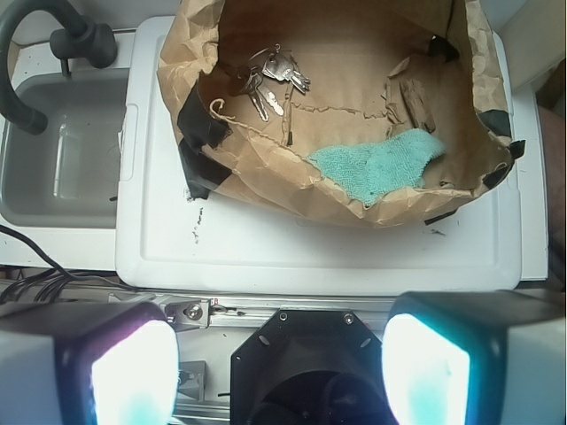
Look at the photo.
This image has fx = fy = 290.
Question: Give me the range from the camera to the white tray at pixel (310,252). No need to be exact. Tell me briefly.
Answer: Roughly 11 inches from the viewpoint.

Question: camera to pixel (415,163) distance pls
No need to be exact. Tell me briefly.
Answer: About 10 inches.

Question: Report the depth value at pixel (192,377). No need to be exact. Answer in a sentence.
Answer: I'd say 11 inches.

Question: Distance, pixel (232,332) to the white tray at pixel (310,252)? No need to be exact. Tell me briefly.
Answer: Looks like 4 inches.

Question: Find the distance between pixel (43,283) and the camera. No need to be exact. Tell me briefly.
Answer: Somewhere near 12 inches.

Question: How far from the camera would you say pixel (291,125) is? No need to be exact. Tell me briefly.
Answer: 12 inches from the camera.

